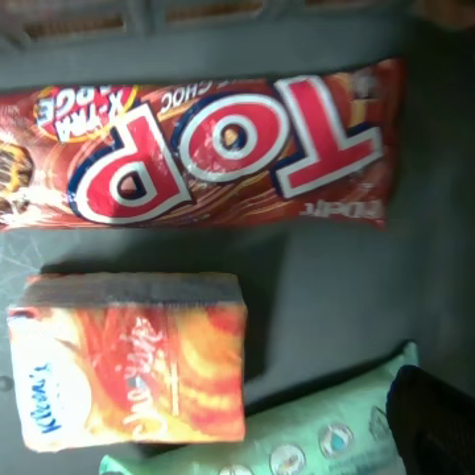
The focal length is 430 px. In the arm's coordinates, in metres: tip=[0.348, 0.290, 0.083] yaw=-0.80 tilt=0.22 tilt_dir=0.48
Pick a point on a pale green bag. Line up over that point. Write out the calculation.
Pale green bag: pixel (323, 434)
Where the gripper would land: (170, 323)
Gap right in the picture: about 0.054 m
Gap up in the picture: about -0.049 m
Picture right, in the arm's axes = (cos(yaw), sin(yaw)) = (cos(-0.80), sin(-0.80)) = (0.697, -0.717)
Picture up, in the arm's axes = (-sin(yaw), cos(yaw)) = (0.717, 0.697)
Move = gap right * picture right + gap up * picture up = 0.054 * (0.697, -0.717) + (-0.049) * (0.717, 0.697) = (0.003, -0.073) m
Goal = tip + move = (0.348, 0.290) + (0.003, -0.073) = (0.351, 0.217) m
Length of the move = sqrt(0.003^2 + (-0.073)^2) = 0.073 m
Lined up before the move (within 0.02 m)? 0.073 >= 0.02, so no
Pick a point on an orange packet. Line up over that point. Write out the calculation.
Orange packet: pixel (127, 338)
Where the gripper would land: (170, 323)
Gap right in the picture: about -0.013 m
Gap up in the picture: about -0.005 m
Picture right, in the arm's axes = (cos(yaw), sin(yaw)) = (cos(-0.80), sin(-0.80)) = (0.697, -0.717)
Picture up, in the arm's axes = (-sin(yaw), cos(yaw)) = (0.717, 0.697)
Move = gap right * picture right + gap up * picture up = -0.013 * (0.697, -0.717) + (-0.005) * (0.717, 0.697) = (-0.013, 0.006) m
Goal = tip + move = (0.348, 0.290) + (-0.013, 0.006) = (0.335, 0.296) m
Length of the move = sqrt((-0.013)^2 + 0.006^2) = 0.014 m
Lined up before the move (within 0.02 m)? 0.014 < 0.02, so yes
